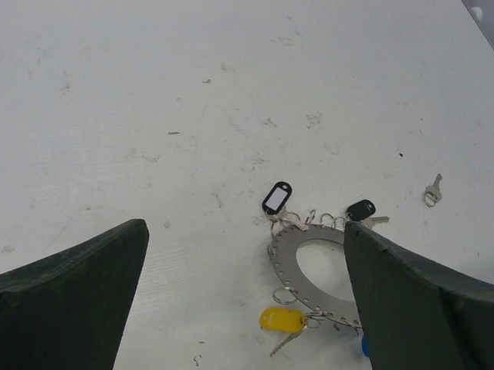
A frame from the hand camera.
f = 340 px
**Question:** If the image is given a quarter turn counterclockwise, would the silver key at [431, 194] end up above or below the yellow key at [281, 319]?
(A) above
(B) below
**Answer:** A

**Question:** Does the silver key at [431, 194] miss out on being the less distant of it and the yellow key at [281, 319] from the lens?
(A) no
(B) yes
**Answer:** B

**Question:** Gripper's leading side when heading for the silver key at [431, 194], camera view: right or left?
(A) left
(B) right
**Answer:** B

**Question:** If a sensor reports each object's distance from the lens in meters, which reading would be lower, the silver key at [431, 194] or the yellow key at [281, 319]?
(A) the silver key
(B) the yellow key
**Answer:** B

